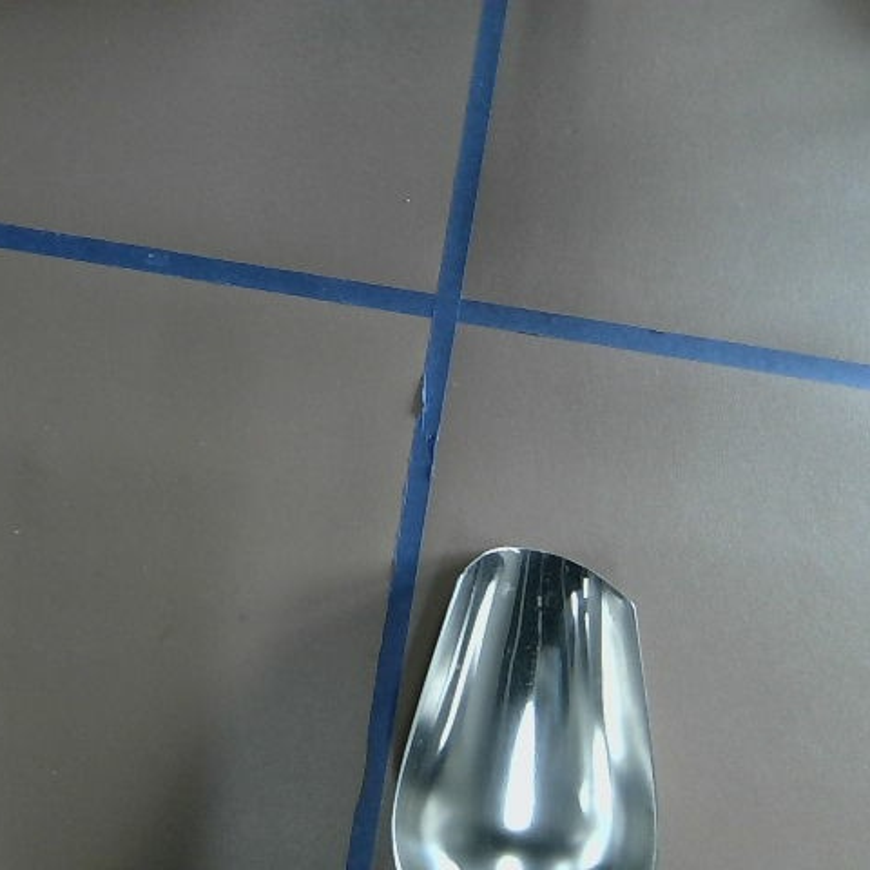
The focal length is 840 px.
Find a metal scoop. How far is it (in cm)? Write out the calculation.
Pixel: (481, 798)
Edge pixels: (419, 708), (646, 708)
Apparent size = 646 - 419 = 227 px
True size ≈ 9.3 cm
Depth = focal length · true size / apparent size = 840 · 9.3 / 227 = 34.4 cm
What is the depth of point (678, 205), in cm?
37.2
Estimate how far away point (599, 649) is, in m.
0.334
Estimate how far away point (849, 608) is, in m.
0.363
